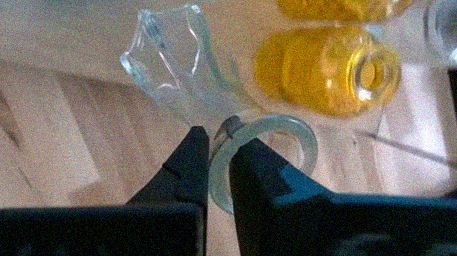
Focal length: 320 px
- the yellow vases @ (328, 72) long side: 4.0 in
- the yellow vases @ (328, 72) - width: 2.3 in
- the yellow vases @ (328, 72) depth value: 7.6 in
